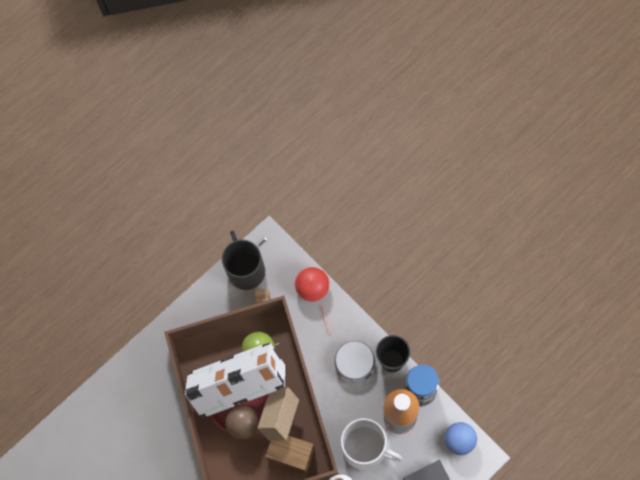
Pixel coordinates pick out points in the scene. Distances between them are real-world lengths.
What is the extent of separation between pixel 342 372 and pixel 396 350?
126 mm

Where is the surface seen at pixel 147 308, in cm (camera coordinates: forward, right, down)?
(341.0, -48.4, 19.2)

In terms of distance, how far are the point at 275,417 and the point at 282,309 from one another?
0.901 ft

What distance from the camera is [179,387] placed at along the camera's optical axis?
2.475 m

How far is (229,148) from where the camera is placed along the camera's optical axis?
3540mm

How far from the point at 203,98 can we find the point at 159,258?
503mm

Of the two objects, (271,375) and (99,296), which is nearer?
(271,375)

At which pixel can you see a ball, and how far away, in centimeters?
(242, 422), 242.7 centimeters

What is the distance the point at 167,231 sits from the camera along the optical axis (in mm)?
3473

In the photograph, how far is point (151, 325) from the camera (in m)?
2.593

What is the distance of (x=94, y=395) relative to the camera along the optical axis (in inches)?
100.54

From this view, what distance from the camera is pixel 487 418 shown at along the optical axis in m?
3.280

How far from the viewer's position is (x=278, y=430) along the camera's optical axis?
239.5 centimetres

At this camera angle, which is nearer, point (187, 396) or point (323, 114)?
point (187, 396)

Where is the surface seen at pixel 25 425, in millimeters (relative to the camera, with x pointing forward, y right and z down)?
(3328, -806, 508)

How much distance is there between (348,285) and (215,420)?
3.239ft

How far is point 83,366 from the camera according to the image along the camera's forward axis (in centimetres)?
336.9

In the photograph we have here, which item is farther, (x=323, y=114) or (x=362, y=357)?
(x=323, y=114)
